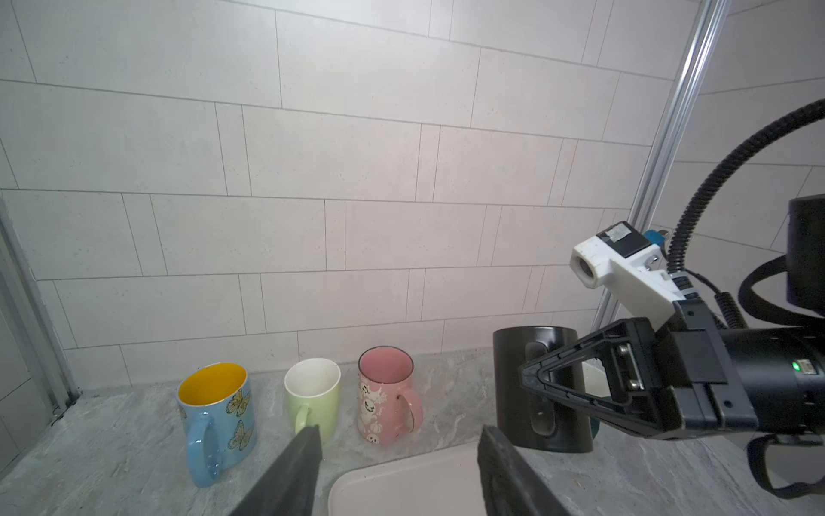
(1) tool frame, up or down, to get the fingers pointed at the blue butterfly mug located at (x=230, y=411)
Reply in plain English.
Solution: The gripper should go down.
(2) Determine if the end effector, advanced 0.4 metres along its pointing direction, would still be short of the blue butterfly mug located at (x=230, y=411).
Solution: no
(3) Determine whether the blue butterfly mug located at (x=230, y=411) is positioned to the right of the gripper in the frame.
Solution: no
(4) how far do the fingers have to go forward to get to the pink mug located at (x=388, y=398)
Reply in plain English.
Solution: Roughly 0.24 metres.
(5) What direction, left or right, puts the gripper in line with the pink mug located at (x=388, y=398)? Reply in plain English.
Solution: Left for the pink mug located at (x=388, y=398).
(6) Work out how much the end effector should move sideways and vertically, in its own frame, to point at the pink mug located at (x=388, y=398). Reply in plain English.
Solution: The gripper should go 0.01 metres to the left and 0.25 metres down.
